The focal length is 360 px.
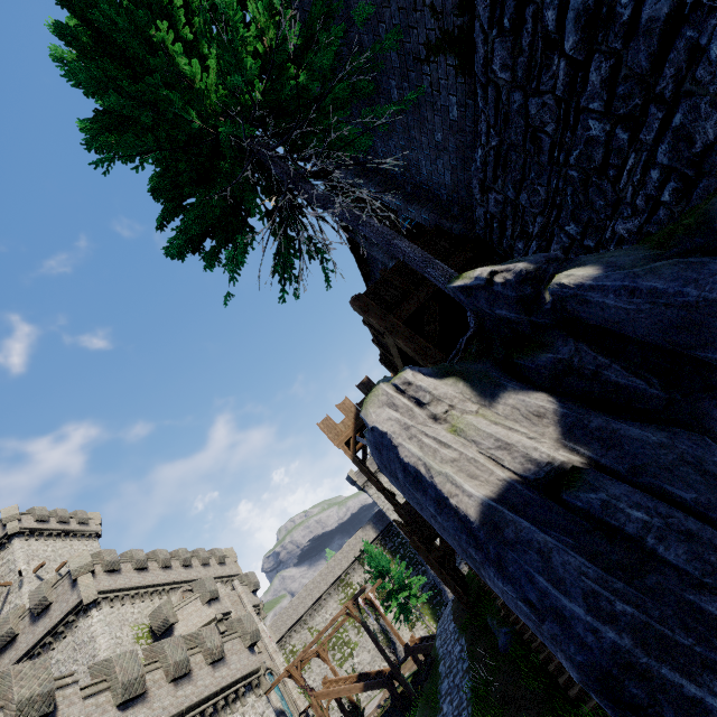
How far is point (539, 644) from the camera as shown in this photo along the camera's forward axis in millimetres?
9328

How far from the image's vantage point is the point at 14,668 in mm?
12711

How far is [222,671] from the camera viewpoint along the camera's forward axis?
67.2ft

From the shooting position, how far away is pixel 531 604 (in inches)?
88.0

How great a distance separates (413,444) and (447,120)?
20.7ft

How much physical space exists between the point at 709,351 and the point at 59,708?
21.7 meters

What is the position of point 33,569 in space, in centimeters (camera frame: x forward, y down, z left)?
(3666, 2159, 3328)

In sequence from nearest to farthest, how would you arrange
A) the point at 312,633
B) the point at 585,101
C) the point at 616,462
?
the point at 616,462, the point at 585,101, the point at 312,633

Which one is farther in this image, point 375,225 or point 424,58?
point 424,58

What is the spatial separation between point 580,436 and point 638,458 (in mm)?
387

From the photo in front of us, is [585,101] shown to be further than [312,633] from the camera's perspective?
No

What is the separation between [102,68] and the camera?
5594 mm

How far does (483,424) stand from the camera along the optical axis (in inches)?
129

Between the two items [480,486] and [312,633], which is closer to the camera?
[480,486]

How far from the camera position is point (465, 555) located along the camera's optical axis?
2.93 m

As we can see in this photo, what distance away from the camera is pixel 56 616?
86.6 feet

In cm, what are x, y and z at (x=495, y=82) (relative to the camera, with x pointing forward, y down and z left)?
(504, -388, -193)

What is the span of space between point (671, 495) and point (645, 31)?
3.97 metres

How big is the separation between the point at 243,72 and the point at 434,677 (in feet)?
70.5

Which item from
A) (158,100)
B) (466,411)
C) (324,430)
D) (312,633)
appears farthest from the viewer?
(312,633)

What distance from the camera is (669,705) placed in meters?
1.68

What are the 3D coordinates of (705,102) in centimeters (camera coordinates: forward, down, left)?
(316, -226, -306)

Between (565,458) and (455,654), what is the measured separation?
1732 cm
